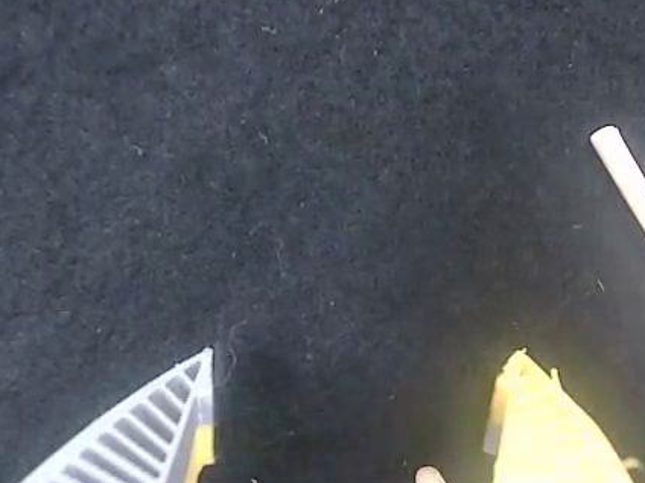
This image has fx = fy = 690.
Prompt: Estimate the camera's range to point (34, 169). Answer in mm.
Response: Approximately 137 millimetres

Prompt: the depth at point (5, 248) in mm?
Response: Approximately 134 millimetres

Prompt: Checking: how far is point (332, 43) from point (152, 344) in mm?
Response: Approximately 76 millimetres

